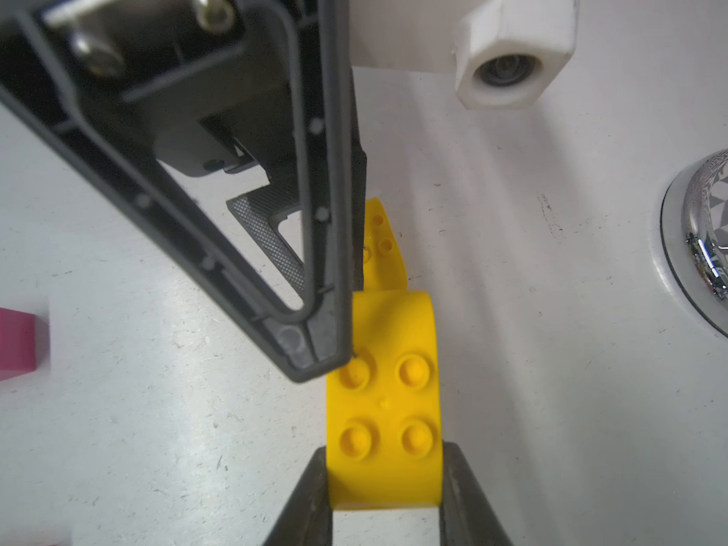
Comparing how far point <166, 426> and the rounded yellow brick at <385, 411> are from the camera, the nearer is the rounded yellow brick at <385, 411>.
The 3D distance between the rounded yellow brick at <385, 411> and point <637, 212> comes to 27.0 cm.
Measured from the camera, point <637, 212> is 23.9 cm away.
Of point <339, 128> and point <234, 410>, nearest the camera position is point <339, 128>.
